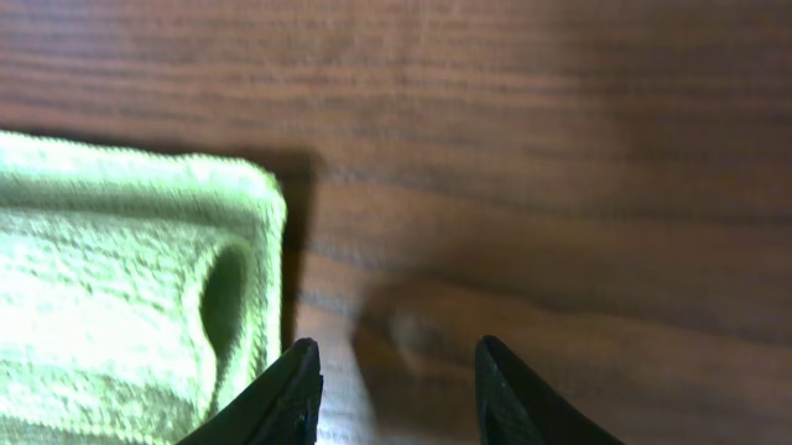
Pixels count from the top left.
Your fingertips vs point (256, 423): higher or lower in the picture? Higher.
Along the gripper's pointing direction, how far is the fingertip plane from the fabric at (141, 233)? Approx. 19 millimeters.
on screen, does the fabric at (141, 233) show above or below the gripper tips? Above.
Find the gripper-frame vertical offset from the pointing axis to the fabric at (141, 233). 26 millimeters up.
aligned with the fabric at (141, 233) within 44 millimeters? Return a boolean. False
